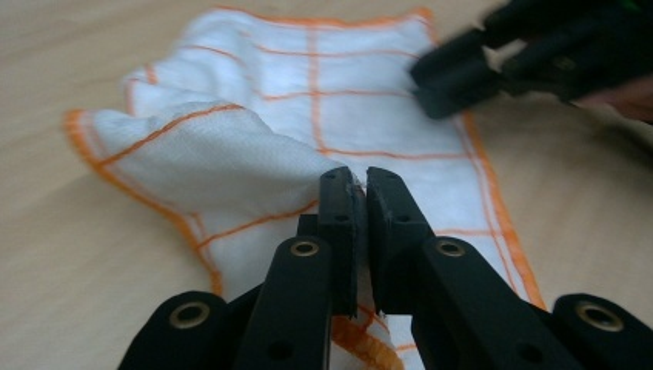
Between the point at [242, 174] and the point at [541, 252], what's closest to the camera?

the point at [242, 174]

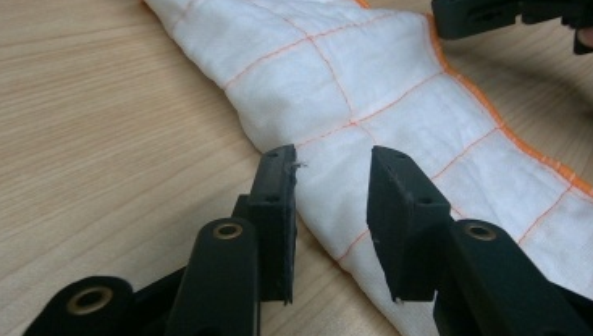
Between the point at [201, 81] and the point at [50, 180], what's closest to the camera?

the point at [50, 180]

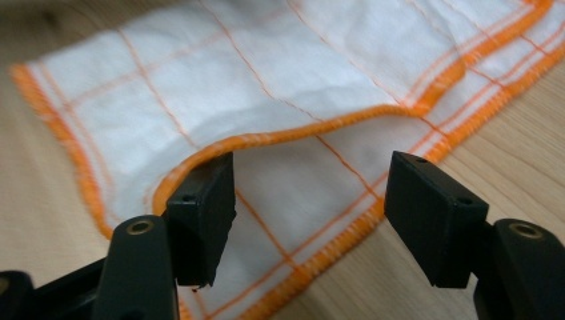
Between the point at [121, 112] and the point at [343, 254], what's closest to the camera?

the point at [343, 254]

